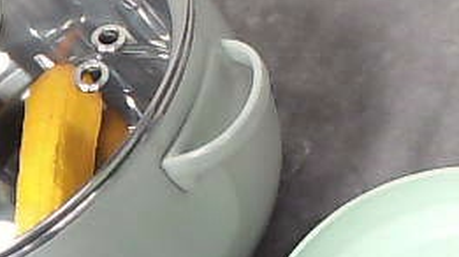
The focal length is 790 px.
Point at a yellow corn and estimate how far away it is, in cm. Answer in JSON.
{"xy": [60, 113], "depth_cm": 45.6}
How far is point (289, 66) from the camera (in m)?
0.52
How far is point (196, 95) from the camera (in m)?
0.36
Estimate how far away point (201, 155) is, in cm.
34.4
